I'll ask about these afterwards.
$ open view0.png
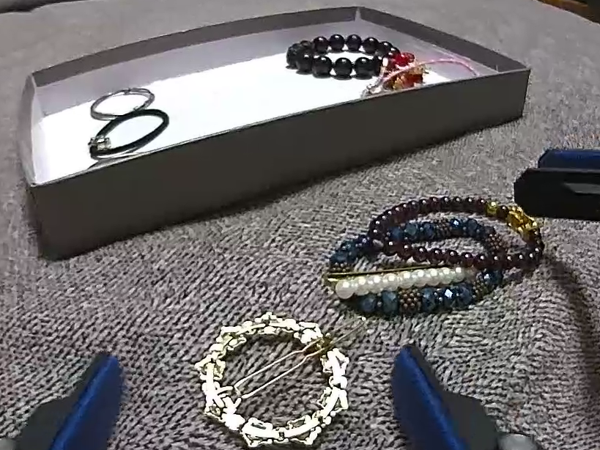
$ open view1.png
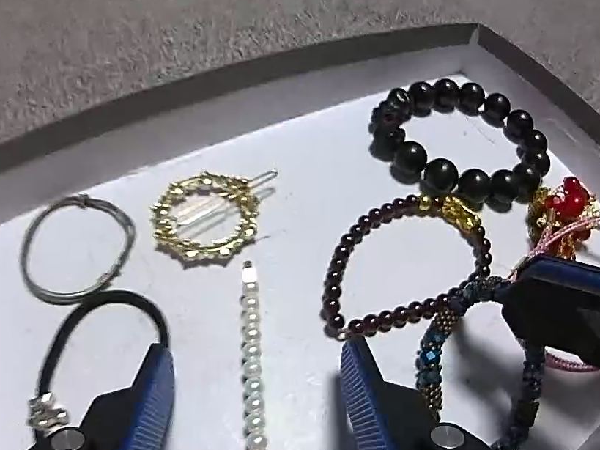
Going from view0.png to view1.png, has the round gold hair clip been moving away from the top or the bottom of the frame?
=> the bottom
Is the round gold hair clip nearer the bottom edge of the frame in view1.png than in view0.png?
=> no
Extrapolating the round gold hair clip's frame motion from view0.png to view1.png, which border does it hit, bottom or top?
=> top
